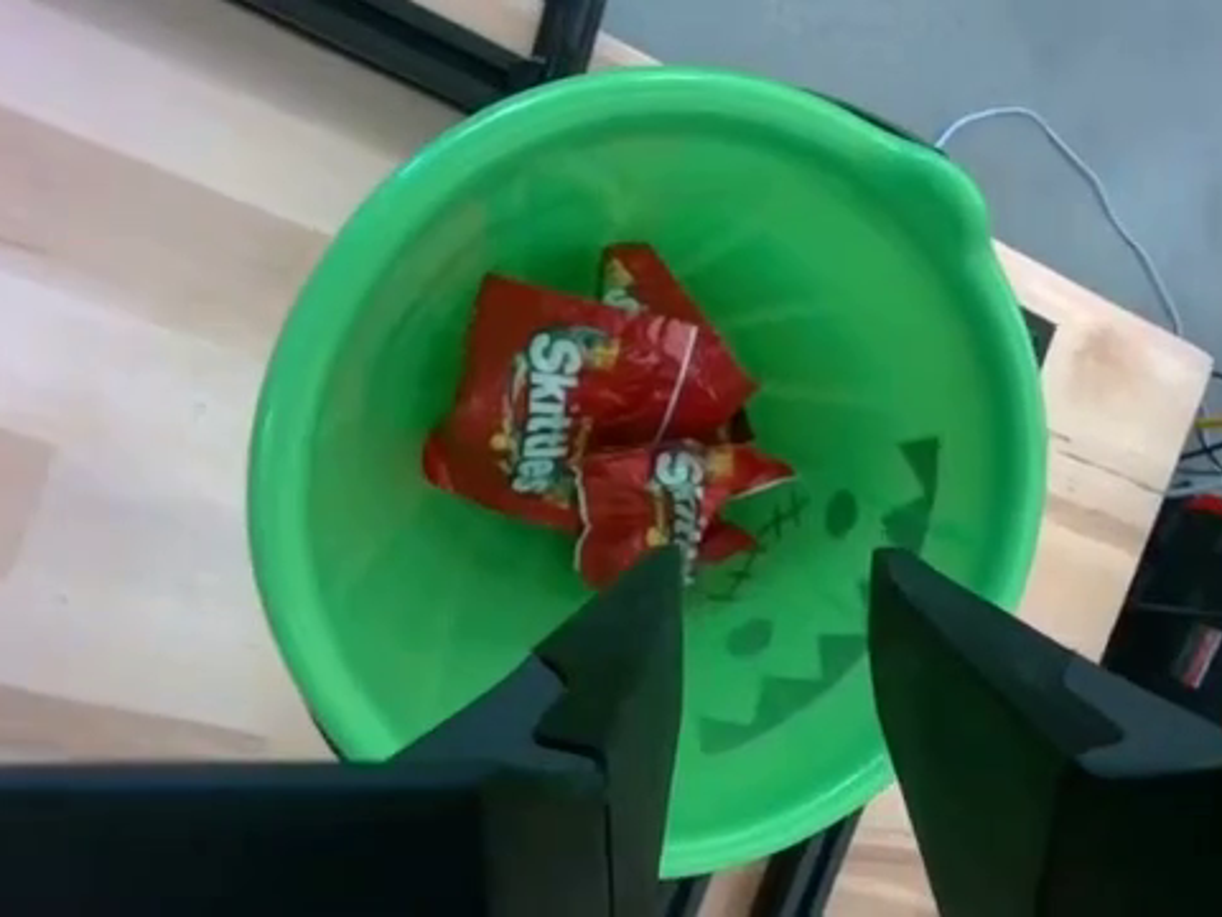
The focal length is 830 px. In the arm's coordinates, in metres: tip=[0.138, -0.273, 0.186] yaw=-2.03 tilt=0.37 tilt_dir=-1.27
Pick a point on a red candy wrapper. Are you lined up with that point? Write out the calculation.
Red candy wrapper: at (586, 373)
Going straight down, the gripper lands at: (621, 466)
Offset right in the picture ≈ -0.010 m
Offset up in the picture ≈ 0.026 m
Picture right, in the arm's axes = (cos(yaw), sin(yaw)) = (cos(-2.03), sin(-2.03)) = (-0.443, -0.896)
Picture up, in the arm's axes = (-sin(yaw), cos(yaw)) = (0.896, -0.443)
Move = offset right × picture right + offset up × picture up = -0.010 × (-0.443, -0.896) + 0.026 × (0.896, -0.443) = (0.028, -0.003) m
New position = tip + move = (0.138, -0.273) + (0.028, -0.003) = (0.166, -0.276) m
Length of the move = √(0.028² + (-0.003)²) = 0.028 m
Lined up (within 0.02 m)? 0.028 ≥ 0.02, so no
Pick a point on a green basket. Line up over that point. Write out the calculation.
Green basket: at (813, 220)
Going straight down, the gripper lands at: (621, 466)
Offset right in the picture ≈ 0.039 m
Offset up in the picture ≈ 0.064 m
Picture right, in the arm's axes = (cos(yaw), sin(yaw)) = (cos(-2.03), sin(-2.03)) = (-0.443, -0.896)
Picture up, in the arm's axes = (-sin(yaw), cos(yaw)) = (0.896, -0.443)
Move = offset right × picture right + offset up × picture up = 0.039 × (-0.443, -0.896) + 0.064 × (0.896, -0.443) = (0.040, -0.063) m
New position = tip + move = (0.138, -0.273) + (0.040, -0.063) = (0.178, -0.336) m
Length of the move = √(0.040² + (-0.063)²) = 0.075 m
Lined up already (within 0.02 m)? 0.075 ≥ 0.02, so no
